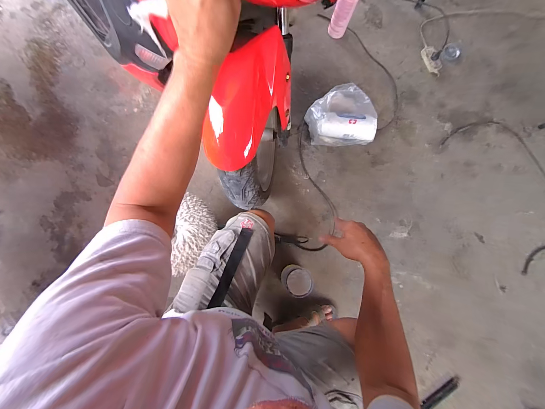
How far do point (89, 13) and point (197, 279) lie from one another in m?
0.834

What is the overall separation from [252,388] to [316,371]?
29.5 cm

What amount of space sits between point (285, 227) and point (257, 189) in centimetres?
35.3

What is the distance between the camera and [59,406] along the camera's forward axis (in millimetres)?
134

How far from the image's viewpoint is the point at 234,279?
0.605m

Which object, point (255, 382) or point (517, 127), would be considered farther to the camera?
point (517, 127)

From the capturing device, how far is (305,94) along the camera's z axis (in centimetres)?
102.7

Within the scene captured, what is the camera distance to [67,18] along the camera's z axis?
0.999m

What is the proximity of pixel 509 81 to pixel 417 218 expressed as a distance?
75.3 centimetres

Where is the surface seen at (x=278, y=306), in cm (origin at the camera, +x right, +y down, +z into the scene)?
(2.1, 37.0, 83.2)

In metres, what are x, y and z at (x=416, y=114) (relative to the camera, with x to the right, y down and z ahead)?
(0.637, -0.397, 1.015)

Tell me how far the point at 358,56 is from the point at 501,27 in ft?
2.468

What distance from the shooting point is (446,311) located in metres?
0.924

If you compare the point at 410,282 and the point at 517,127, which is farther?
the point at 517,127

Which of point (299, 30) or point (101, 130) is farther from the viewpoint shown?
point (299, 30)

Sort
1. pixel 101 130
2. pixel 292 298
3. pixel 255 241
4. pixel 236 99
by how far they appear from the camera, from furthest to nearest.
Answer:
pixel 101 130 > pixel 292 298 > pixel 255 241 > pixel 236 99

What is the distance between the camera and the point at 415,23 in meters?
1.089

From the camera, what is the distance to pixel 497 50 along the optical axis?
3.632 feet

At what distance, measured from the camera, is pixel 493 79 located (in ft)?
3.446

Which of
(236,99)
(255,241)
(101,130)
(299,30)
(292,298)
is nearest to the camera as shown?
(236,99)

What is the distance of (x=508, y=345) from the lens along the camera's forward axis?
93.3 centimetres

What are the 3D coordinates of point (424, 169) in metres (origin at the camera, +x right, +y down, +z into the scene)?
(0.661, -0.152, 0.998)

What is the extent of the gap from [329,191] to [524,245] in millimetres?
874
